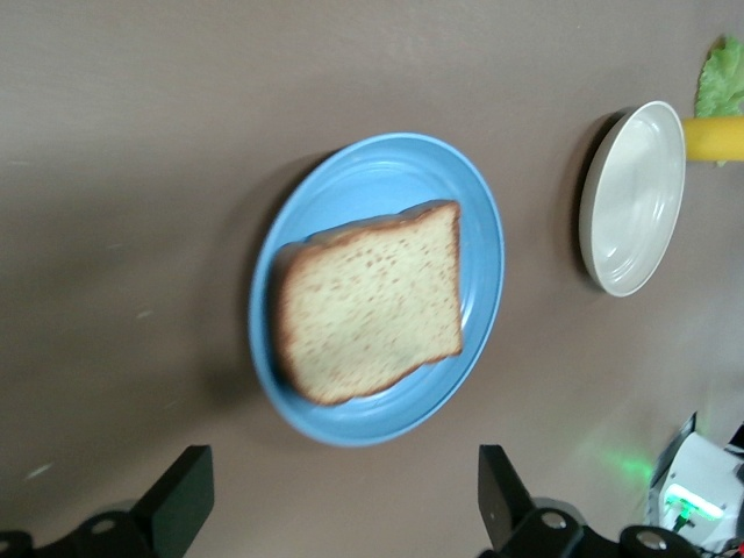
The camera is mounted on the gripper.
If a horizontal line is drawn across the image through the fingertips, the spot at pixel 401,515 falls below it.
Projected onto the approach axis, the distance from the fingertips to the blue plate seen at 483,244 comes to 17.4 centimetres.
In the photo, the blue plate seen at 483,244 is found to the right of the gripper.
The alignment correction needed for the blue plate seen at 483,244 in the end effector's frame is 8.9 centimetres to the right and 7.6 centimetres up.
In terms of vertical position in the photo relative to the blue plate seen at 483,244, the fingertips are further down.
